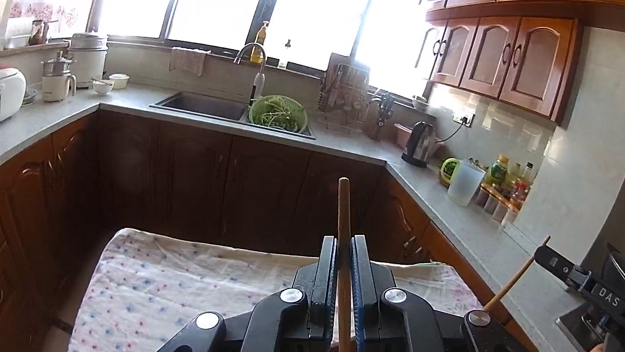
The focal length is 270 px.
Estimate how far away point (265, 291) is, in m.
0.443
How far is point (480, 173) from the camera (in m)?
1.015
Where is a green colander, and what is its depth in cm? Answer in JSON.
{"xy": [281, 112], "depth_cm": 138.4}
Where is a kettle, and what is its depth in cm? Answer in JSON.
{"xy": [421, 142], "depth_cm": 137.8}
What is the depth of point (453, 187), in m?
1.065
